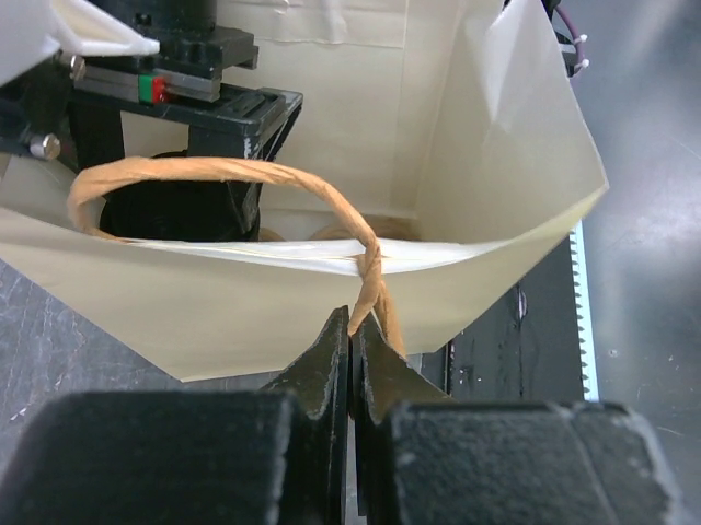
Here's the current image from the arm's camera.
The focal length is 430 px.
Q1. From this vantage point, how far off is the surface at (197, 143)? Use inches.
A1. The depth is 5.4 in.

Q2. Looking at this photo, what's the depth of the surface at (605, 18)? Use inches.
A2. The depth is 21.9 in.

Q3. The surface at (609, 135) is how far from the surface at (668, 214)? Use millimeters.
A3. Just about 109 mm.

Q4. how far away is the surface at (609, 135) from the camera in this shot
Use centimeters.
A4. 47.7 cm from the camera.

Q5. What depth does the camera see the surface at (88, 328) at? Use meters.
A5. The depth is 0.367 m.

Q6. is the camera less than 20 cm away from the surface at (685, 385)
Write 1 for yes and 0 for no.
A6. 0

